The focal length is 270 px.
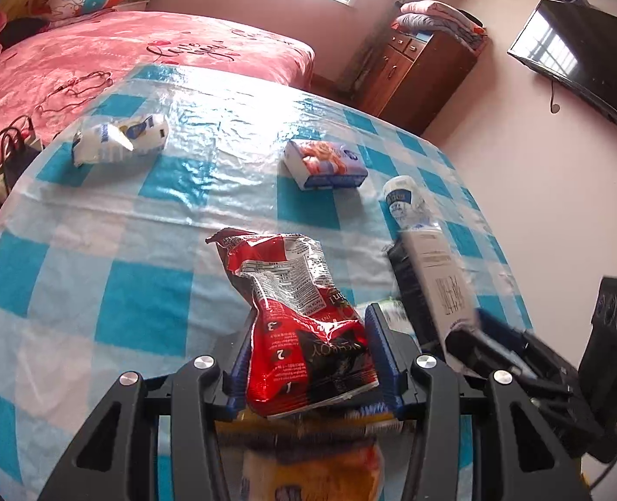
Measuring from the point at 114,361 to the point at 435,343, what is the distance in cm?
19.8

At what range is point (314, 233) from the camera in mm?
215

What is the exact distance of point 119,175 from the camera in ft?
0.558

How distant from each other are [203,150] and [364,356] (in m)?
0.219

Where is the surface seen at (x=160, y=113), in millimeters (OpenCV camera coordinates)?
(-164, -150, 232)

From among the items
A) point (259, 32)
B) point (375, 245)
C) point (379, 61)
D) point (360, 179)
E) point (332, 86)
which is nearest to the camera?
point (375, 245)

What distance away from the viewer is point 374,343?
97mm

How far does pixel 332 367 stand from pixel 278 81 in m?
0.770

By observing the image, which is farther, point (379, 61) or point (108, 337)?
point (379, 61)

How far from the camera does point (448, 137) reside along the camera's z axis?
1.173 meters

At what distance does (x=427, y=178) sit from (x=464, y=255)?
0.482 feet

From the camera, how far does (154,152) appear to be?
19.2 cm

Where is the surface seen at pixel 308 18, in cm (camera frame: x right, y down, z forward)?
(-2.2, -204.0, 167.3)

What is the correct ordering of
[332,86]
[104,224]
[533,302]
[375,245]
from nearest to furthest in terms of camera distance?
[104,224] → [375,245] → [533,302] → [332,86]

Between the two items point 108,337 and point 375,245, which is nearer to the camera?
point 108,337

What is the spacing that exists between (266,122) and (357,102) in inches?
77.49

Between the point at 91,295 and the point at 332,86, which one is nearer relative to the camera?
the point at 91,295

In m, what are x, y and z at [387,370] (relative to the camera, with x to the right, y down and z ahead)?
(0.026, 0.040, 0.079)

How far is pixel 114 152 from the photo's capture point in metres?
0.165

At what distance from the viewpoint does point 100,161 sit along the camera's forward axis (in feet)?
0.530

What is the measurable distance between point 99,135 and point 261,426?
0.778 ft

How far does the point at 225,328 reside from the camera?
14.5cm

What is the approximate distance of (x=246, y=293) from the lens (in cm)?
11.8
